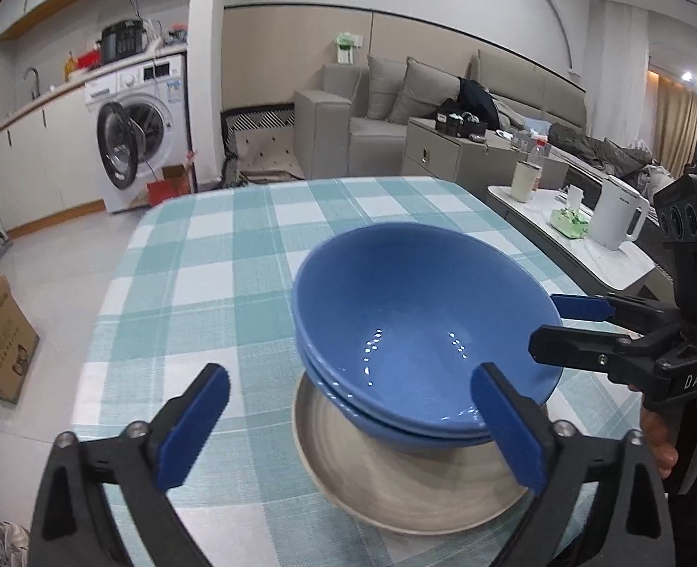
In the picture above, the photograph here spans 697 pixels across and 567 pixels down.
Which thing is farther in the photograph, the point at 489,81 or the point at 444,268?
the point at 489,81

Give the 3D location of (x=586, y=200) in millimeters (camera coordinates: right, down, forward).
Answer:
(1420, -491, 1318)

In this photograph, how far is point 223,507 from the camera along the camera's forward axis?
0.515 ft

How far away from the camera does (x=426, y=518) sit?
0.143 meters

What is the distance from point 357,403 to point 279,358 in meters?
0.173

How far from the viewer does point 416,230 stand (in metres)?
0.230

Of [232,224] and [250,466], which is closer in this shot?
[250,466]

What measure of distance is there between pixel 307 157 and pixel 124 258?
4.551 feet

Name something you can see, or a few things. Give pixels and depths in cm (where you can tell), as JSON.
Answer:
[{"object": "teal checked tablecloth", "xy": [206, 257], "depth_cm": 38.0}, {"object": "washing machine", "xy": [138, 135]}, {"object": "wide grey-beige plate", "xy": [401, 487], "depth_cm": 16.6}, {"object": "low side table", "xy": [596, 257], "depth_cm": 65.5}, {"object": "white kettle", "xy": [616, 218]}]

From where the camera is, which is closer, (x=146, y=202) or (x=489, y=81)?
(x=146, y=202)

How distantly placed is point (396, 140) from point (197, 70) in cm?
113.7

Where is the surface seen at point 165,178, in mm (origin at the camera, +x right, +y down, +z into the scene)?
(-1007, -570, 1348)

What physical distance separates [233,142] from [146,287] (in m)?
1.936

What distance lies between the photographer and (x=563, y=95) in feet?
6.782

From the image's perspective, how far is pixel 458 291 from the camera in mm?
226

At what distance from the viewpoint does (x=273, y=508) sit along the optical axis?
16.4cm

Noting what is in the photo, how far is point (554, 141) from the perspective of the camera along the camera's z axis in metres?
1.691

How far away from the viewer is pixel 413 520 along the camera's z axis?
0.141 m
